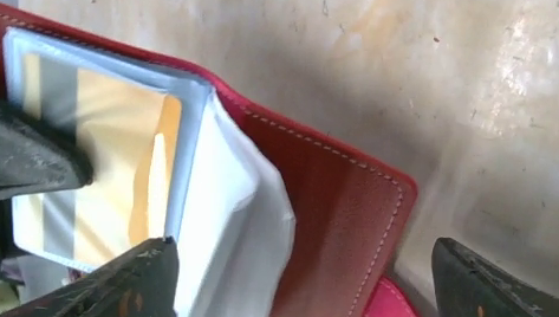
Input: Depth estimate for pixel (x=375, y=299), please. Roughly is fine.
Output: 0.17 m.
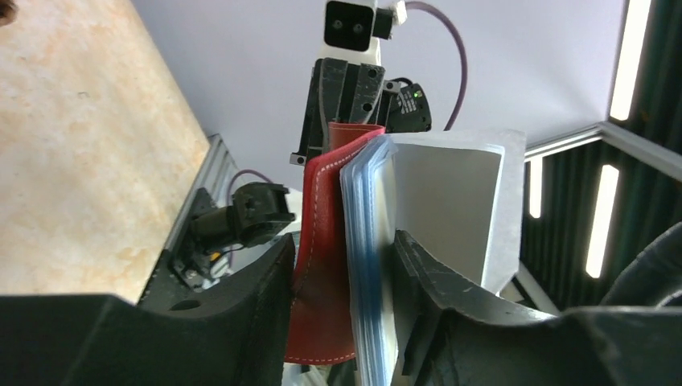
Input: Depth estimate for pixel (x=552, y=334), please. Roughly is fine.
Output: 0.04 m.
